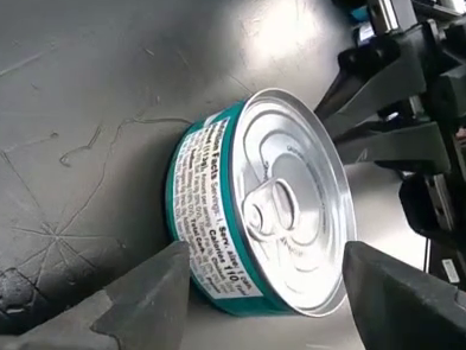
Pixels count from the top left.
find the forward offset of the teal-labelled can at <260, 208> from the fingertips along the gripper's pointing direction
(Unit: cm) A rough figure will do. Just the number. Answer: 2
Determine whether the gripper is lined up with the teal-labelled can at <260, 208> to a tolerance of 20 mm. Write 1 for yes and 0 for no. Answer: 1
